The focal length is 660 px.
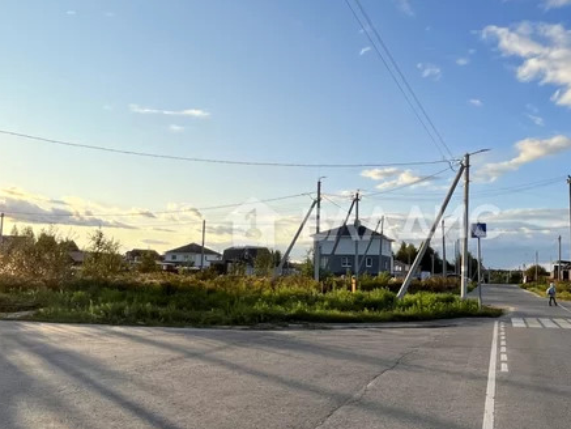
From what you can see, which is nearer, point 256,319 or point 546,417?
point 546,417

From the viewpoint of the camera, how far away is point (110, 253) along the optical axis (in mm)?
39952

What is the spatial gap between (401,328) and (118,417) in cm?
1435

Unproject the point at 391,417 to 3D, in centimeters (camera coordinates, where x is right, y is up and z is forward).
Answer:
(114, -217, 692)

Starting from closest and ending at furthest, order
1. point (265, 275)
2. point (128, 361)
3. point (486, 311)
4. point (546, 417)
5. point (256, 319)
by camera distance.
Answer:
point (546, 417) < point (128, 361) < point (256, 319) < point (486, 311) < point (265, 275)

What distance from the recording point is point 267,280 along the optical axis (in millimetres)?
40747

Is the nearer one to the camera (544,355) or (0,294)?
(544,355)

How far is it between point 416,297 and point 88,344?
18.5 metres

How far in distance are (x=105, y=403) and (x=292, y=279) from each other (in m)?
38.9

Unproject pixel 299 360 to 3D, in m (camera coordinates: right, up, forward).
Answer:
(0.29, -2.56, 11.55)

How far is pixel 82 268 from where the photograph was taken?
38734 mm

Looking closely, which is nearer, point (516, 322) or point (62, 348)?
point (62, 348)

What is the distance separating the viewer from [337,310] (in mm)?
24235

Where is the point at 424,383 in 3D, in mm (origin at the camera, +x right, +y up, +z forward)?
(1981, -2406, 9155)

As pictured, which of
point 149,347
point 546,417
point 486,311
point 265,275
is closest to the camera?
point 546,417

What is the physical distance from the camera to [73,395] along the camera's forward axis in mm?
8398

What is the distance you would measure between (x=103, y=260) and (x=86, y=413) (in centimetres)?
3274

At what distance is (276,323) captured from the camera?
20141 mm

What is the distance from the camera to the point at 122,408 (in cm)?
761

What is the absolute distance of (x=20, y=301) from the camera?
87.6 feet

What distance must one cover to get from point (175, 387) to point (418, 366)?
4.20 m

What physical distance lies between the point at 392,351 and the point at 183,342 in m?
4.56

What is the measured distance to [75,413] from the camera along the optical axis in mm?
7365
